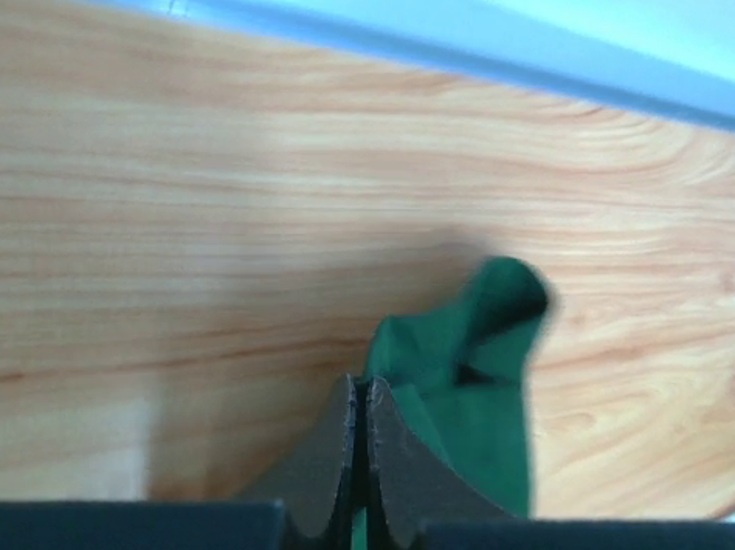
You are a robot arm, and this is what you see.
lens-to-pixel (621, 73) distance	288 mm
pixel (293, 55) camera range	185 mm
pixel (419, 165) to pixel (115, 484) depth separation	55 mm
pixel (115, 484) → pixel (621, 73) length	273 mm
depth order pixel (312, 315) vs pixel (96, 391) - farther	pixel (312, 315)
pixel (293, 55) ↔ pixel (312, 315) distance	79 mm
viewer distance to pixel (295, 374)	192 mm
